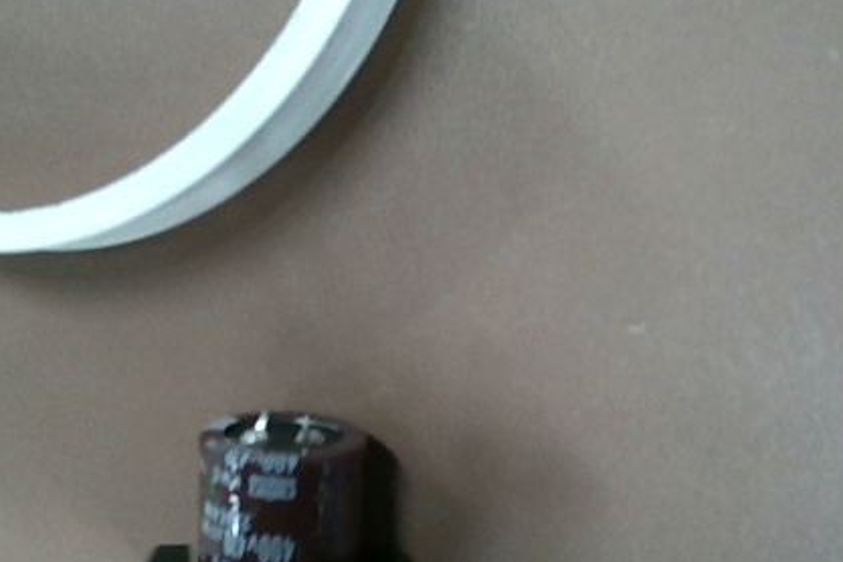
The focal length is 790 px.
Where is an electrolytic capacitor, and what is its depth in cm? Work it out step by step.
Location: (279, 558)
Edge pixels: (198, 556), (358, 561)
Apparent span = sqrt((358 - 198)^2 + (561 - 556)^2) = 160 px
Physical span: about 2.7 cm
Depth = focal length * physical span / apparent span = 790 * 2.7 / 160 = 13.3 cm
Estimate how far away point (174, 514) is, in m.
0.168
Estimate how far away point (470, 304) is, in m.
0.144
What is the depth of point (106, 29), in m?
0.158
